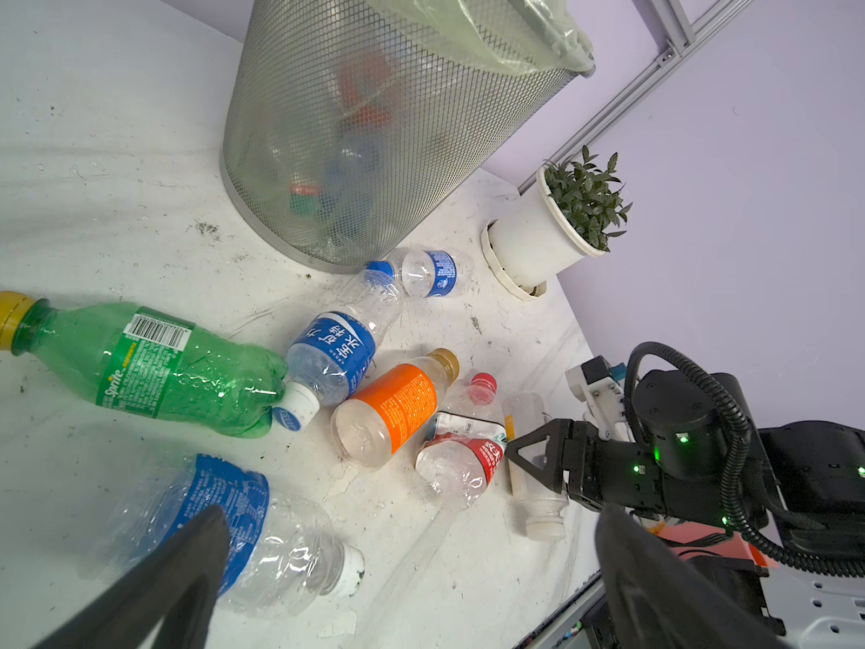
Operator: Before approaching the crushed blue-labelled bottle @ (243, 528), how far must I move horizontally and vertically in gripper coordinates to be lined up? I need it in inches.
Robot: It's 3.7 inches left and 4.0 inches down.
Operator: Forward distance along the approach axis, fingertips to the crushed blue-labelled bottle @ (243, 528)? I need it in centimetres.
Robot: Close to 7.4 centimetres.
